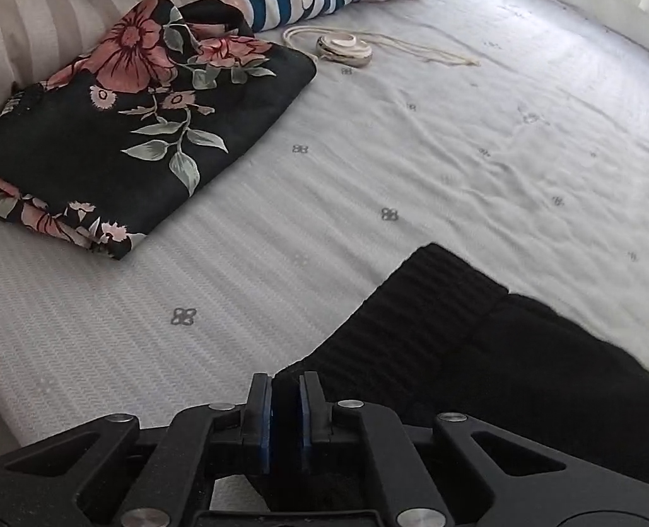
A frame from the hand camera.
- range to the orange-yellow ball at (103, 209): orange-yellow ball not visible
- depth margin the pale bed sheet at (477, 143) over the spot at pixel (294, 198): 10.6 centimeters
